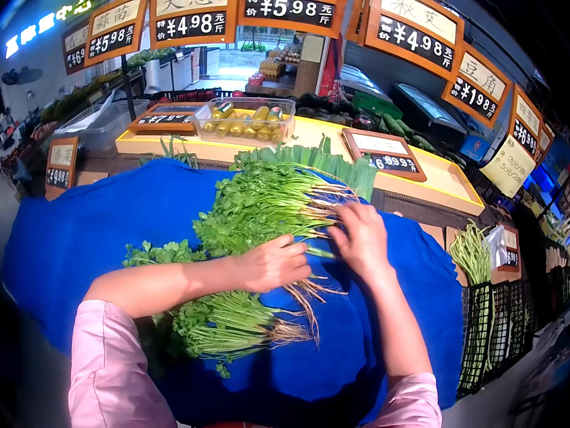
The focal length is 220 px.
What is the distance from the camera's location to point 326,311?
36.3 cm

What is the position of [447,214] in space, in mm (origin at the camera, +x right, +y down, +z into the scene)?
(590, 0, 632)

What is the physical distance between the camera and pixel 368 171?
0.554 metres

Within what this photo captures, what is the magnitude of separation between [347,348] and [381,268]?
0.556ft

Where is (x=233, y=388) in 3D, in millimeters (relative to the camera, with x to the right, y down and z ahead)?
(-91, 319, 298)

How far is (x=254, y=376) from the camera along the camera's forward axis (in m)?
0.321

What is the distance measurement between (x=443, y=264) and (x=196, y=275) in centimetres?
67.2

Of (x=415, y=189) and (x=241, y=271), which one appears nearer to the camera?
(x=241, y=271)

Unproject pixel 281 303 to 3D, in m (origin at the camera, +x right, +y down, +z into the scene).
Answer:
(-0.005, 0.163, 0.376)

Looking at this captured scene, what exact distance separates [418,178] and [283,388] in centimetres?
71.3

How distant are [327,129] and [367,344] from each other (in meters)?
0.713

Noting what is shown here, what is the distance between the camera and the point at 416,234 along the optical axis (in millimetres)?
578

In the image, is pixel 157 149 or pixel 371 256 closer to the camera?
pixel 371 256

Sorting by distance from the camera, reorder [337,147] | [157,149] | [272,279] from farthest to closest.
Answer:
1. [337,147]
2. [157,149]
3. [272,279]

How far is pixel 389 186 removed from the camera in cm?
59.4

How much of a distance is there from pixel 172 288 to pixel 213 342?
133 mm

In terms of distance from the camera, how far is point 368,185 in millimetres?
557

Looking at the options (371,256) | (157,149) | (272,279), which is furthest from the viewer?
(157,149)

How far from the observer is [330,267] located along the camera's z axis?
410mm

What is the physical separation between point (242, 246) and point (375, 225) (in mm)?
245

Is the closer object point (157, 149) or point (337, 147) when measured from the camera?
point (157, 149)

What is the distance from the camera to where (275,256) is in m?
0.336

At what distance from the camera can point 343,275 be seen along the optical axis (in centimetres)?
40.3
